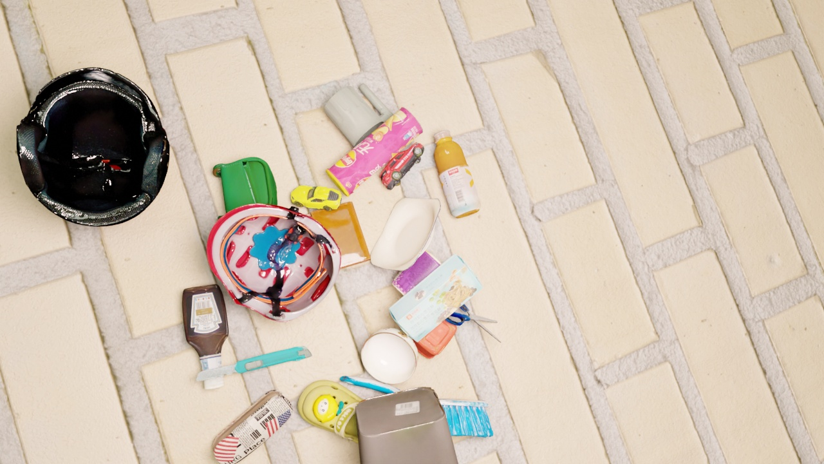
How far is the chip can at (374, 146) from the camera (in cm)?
122.7
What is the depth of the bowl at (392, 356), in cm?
117.9
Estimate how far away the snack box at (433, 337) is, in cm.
120.2
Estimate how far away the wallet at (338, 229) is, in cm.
121.6
